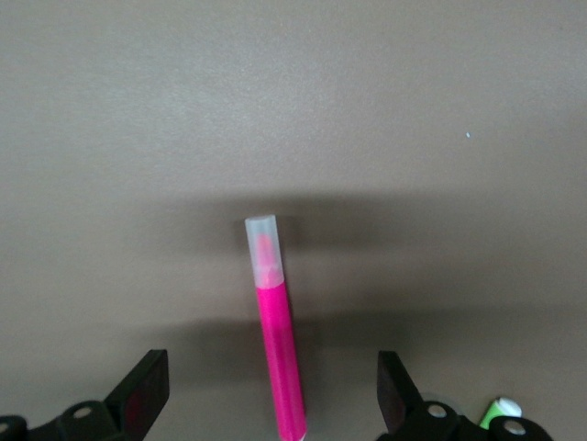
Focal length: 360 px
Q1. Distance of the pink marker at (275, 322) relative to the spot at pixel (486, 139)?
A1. Around 0.146 m

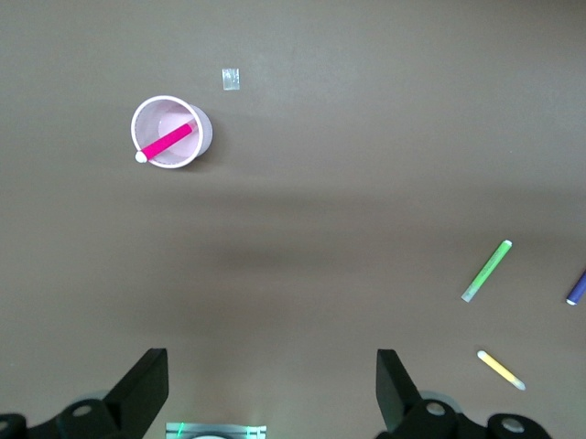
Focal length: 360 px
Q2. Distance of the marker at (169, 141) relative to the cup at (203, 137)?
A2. Around 0.047 m

